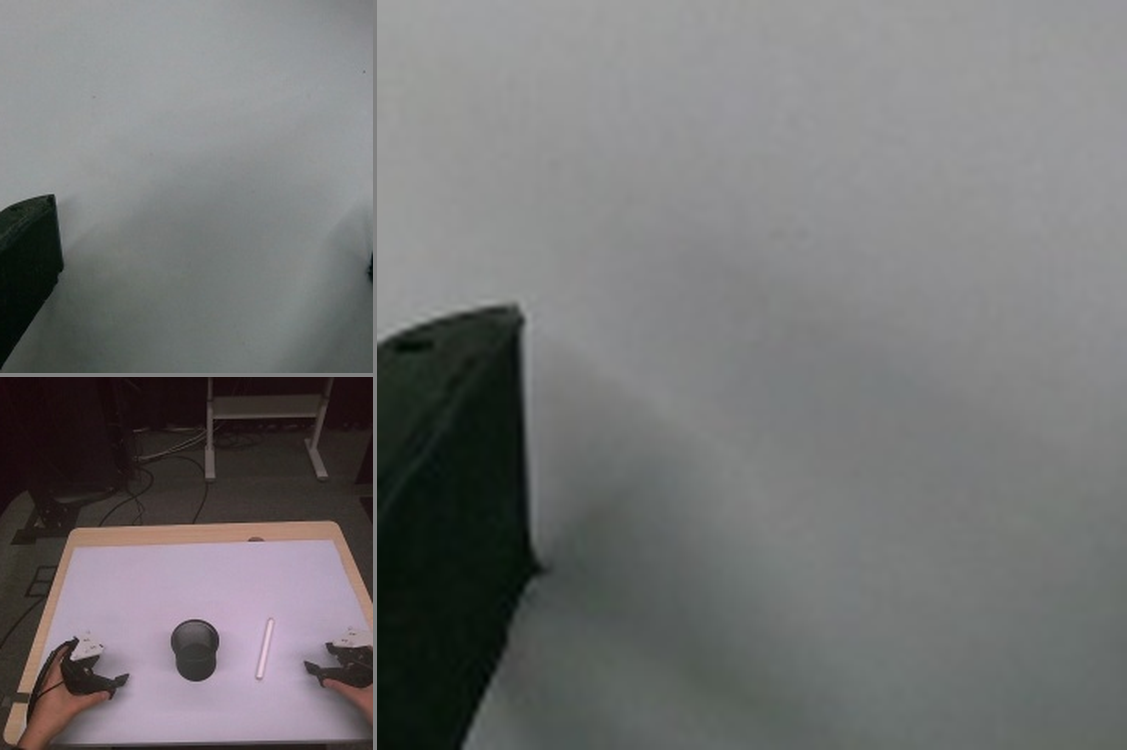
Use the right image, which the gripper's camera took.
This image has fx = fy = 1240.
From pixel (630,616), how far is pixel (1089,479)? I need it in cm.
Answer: About 4.2 cm apart.
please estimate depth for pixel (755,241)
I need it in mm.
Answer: Somewhere near 121 mm.
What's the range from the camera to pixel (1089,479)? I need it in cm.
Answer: Roughly 11.0 cm from the viewpoint.
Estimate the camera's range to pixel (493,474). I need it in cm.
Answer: 8.3 cm.
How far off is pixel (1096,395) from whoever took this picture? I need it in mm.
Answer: Its depth is about 113 mm.
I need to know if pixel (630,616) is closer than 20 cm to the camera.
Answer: yes
